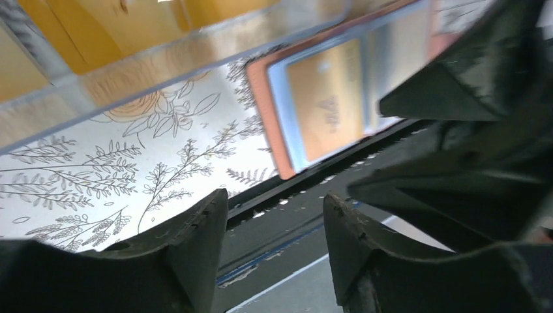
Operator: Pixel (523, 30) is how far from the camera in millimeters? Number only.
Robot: 137
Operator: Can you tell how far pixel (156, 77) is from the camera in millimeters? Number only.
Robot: 161
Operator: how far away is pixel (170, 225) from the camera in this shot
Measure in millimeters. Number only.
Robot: 93
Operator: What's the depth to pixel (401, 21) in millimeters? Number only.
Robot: 211
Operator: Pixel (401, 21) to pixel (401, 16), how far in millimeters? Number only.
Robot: 3
